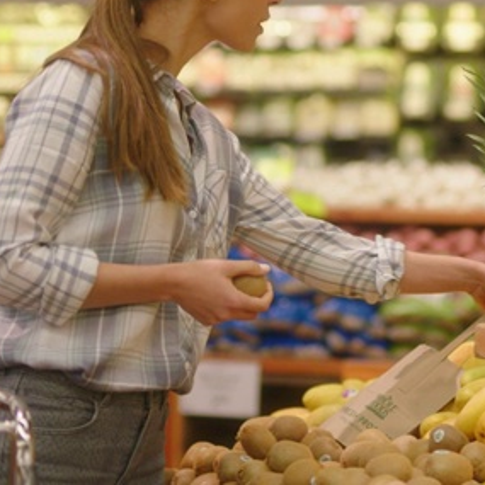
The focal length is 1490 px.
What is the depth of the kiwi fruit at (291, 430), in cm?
315.2
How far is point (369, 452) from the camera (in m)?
2.938
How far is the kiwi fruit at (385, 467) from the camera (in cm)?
283.8
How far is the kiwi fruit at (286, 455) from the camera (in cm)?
300.2
